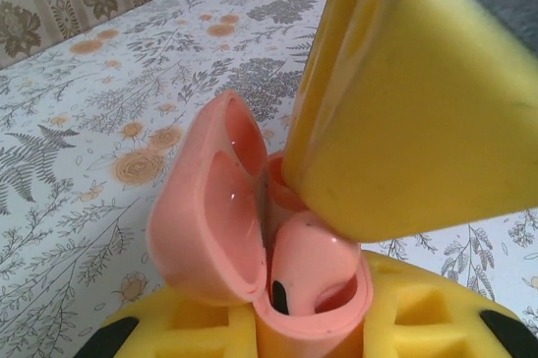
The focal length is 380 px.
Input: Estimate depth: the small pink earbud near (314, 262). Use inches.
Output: 2.5 inches
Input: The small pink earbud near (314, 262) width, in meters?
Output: 0.014 meters
